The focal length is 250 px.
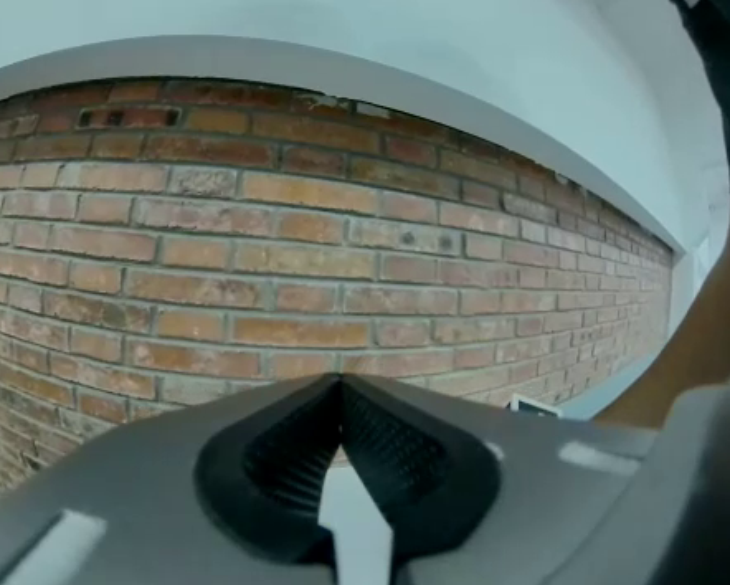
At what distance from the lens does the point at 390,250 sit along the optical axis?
41.8cm

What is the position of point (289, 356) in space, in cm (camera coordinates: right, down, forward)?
(-11.5, 10.1, 37.7)

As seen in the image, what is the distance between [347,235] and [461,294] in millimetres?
252

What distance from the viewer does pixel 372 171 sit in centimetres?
39.4

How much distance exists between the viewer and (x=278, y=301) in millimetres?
364

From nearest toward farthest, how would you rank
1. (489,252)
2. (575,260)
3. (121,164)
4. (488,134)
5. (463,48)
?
1. (121,164)
2. (463,48)
3. (488,134)
4. (489,252)
5. (575,260)

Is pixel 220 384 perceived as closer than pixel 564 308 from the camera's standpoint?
Yes

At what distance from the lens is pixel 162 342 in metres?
0.31

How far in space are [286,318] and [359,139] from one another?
32.3 centimetres

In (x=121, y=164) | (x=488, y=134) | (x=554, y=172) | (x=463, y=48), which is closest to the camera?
(x=121, y=164)

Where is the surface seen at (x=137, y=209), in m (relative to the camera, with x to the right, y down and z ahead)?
(-0.344, -0.117, 0.276)

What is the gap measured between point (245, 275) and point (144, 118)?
0.33 meters

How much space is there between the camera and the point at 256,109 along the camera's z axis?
0.32m

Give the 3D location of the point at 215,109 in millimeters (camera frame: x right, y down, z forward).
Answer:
(-240, -291, 295)

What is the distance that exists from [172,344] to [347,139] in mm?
436

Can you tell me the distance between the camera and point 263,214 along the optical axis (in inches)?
13.54

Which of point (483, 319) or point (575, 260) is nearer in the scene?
point (483, 319)

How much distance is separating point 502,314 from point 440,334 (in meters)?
0.17

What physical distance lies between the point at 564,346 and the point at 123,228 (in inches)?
40.82

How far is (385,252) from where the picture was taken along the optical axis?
16.36 inches

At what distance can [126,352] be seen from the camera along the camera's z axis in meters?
0.29

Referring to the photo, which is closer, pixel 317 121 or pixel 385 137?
pixel 317 121

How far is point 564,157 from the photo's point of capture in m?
0.43
